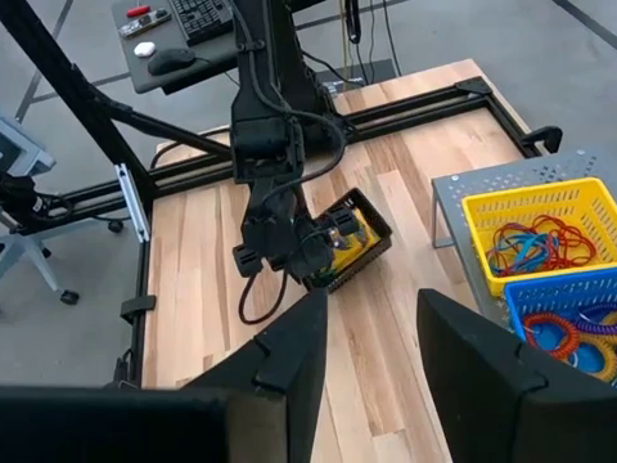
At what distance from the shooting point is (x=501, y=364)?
0.064 metres

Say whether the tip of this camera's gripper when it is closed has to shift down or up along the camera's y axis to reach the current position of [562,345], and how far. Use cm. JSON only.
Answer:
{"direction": "down", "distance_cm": 8.8}

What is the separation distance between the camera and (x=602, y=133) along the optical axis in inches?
74.08

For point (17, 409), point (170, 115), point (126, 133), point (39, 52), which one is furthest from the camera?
point (170, 115)

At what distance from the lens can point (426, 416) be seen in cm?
53.0

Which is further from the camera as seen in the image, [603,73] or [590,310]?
[603,73]

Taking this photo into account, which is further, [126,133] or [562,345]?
[126,133]

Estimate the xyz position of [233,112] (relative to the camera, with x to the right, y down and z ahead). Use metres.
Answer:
(-0.085, -0.137, 0.487)

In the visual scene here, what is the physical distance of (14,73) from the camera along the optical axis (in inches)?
137.24

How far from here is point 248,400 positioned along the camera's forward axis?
4.3 cm

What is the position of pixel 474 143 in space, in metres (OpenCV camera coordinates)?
(0.329, -0.174, 0.804)

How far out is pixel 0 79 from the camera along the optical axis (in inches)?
137.28

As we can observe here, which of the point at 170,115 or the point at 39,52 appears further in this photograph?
the point at 170,115

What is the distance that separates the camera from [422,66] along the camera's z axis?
8.176 feet

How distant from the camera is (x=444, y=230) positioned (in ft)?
2.285

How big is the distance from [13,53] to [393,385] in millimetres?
4494

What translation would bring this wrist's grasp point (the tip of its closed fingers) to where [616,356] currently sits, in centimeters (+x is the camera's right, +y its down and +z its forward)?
(26.6, 9.7, 25.6)

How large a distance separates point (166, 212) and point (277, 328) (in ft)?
2.745

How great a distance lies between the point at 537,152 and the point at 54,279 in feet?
6.421

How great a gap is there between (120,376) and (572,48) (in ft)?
9.126

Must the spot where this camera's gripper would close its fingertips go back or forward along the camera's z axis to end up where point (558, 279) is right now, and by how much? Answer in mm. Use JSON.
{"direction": "forward", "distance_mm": 274}

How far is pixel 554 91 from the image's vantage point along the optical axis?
212.5 centimetres

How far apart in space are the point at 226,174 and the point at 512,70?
6.900 ft

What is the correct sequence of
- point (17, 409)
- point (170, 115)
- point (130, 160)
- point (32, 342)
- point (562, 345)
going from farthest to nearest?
point (170, 115), point (32, 342), point (130, 160), point (562, 345), point (17, 409)

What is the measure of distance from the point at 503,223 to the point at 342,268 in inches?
9.75

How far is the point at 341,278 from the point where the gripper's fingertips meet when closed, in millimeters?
539

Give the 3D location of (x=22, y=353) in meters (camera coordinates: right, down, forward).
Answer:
(-1.180, 0.503, 1.793)
